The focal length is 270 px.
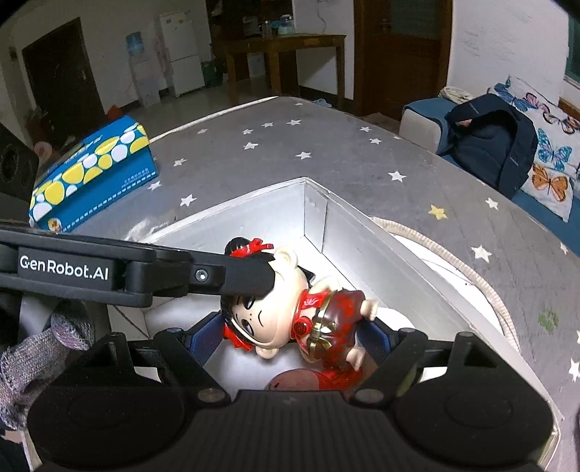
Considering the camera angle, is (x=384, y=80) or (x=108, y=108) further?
(x=108, y=108)

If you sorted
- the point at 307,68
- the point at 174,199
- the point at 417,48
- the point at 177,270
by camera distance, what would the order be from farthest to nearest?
1. the point at 307,68
2. the point at 417,48
3. the point at 174,199
4. the point at 177,270

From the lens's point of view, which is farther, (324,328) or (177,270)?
(324,328)

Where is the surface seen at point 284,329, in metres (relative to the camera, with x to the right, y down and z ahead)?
(-0.003, 0.039, 0.131)

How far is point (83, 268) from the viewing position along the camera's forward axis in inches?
2.67

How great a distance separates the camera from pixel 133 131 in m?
0.320

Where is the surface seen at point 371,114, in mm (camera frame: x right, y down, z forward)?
(771, -1296, 2248)

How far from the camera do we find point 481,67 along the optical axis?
1073mm

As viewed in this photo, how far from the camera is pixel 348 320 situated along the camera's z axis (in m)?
0.120

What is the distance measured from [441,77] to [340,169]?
1.787 m

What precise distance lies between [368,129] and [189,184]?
0.339 metres

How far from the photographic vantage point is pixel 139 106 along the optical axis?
11.407ft

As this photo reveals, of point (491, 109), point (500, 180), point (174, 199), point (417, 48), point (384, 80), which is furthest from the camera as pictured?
point (384, 80)

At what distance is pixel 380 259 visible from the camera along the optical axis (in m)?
0.185

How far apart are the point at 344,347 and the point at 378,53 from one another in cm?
252.9

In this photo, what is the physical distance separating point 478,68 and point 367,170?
1687mm

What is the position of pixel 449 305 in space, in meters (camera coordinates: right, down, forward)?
(0.096, 0.032, 0.139)

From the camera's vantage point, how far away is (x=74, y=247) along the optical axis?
0.065m

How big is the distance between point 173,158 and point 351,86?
2286 millimetres

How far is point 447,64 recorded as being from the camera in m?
1.266

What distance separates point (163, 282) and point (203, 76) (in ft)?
15.265

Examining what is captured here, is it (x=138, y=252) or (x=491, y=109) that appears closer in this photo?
(x=138, y=252)

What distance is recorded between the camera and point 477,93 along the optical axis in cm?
121.5
